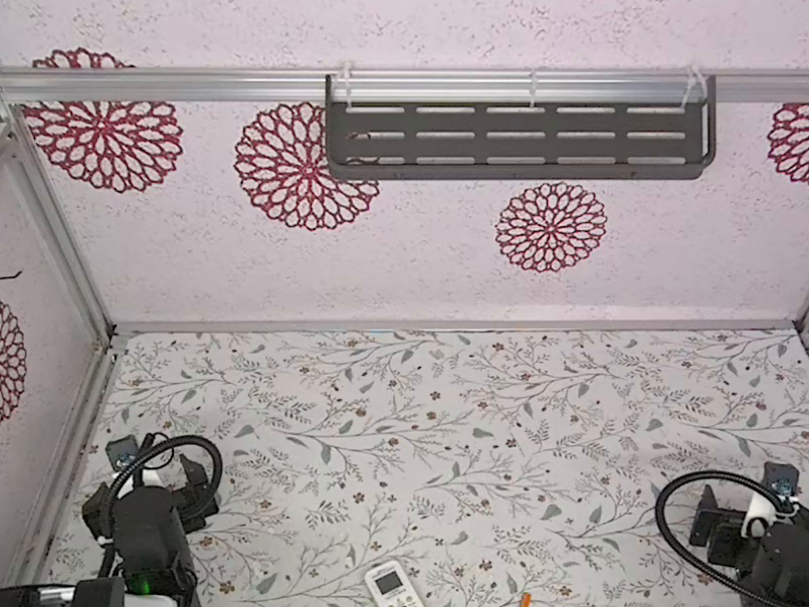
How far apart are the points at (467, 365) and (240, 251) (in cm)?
39.6
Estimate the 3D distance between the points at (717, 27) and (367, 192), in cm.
50.0
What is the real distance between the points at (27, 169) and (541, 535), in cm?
85.2
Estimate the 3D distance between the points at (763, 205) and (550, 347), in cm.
37.7
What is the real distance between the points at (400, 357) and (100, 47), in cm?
58.6
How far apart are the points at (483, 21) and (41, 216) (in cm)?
67.2
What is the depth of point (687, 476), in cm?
81.0
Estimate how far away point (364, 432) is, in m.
1.108
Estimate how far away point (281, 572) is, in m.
0.961
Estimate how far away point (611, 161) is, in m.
0.958
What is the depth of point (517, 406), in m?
1.135
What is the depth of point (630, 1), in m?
0.886
